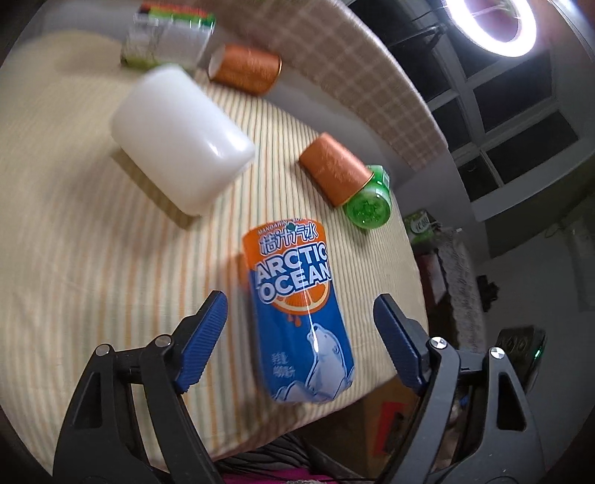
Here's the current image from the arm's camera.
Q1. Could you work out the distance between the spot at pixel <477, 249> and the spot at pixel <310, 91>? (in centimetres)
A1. 180.8 cm.

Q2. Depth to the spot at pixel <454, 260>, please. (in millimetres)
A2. 980 mm.

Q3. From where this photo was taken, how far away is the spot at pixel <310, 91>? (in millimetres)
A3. 336 mm.

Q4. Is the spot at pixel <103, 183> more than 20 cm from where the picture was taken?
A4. No.

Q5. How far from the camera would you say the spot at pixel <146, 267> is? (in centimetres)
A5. 12.8 cm.

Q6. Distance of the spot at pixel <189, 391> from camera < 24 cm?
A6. Yes.

